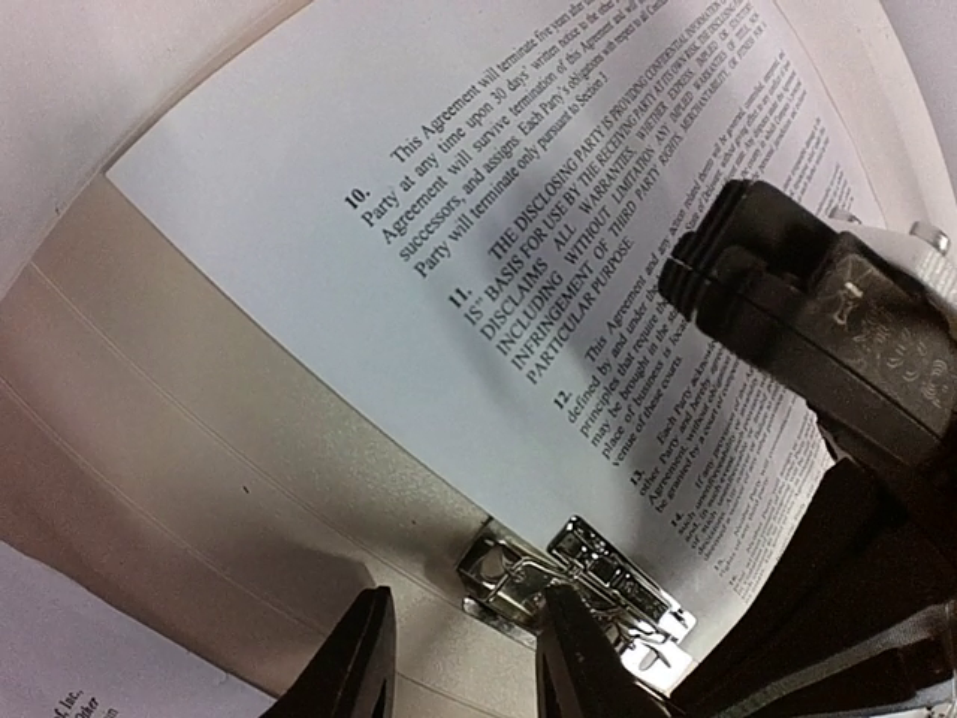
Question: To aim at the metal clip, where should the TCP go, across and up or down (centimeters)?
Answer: right 0.9 cm / up 0.3 cm

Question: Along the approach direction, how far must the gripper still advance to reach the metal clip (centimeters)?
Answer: 0.8 cm

